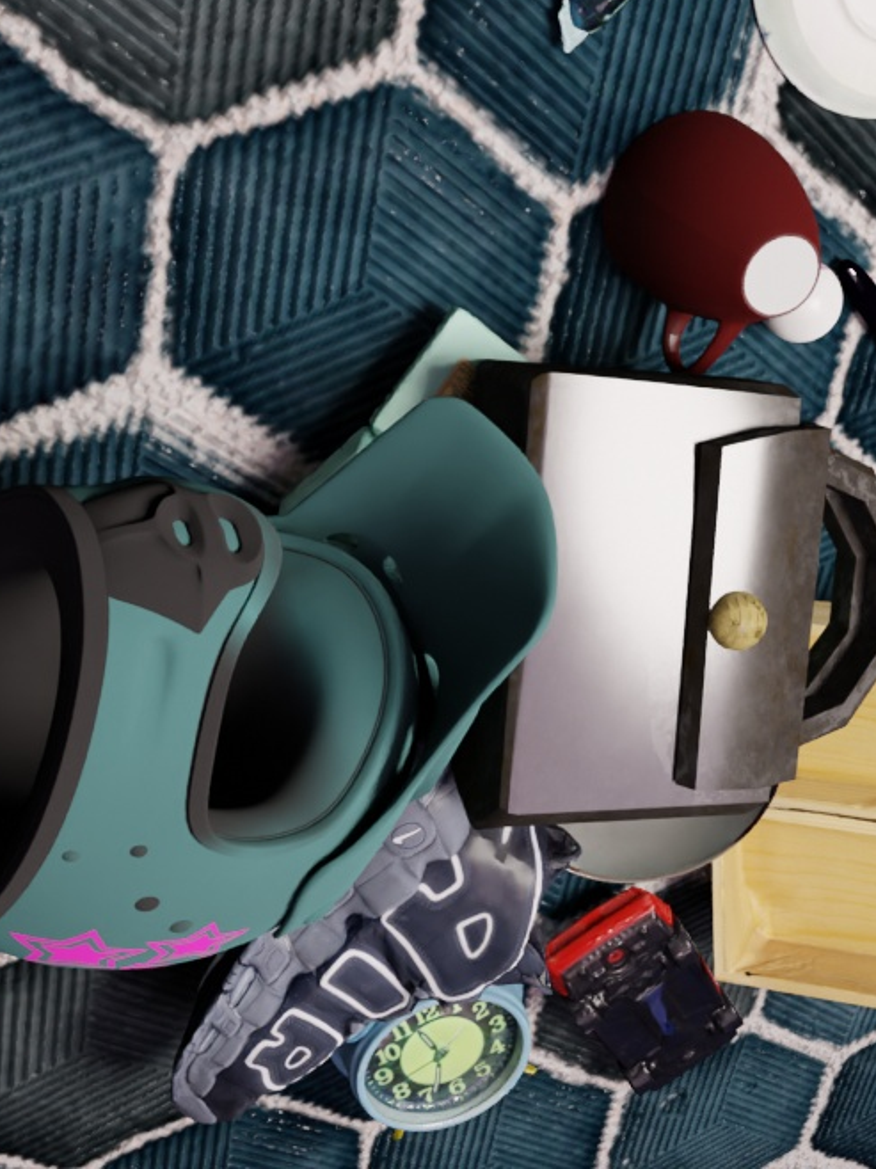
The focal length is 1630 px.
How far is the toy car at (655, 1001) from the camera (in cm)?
98.8
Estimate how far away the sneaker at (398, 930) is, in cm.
81.2
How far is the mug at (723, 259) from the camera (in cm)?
71.9
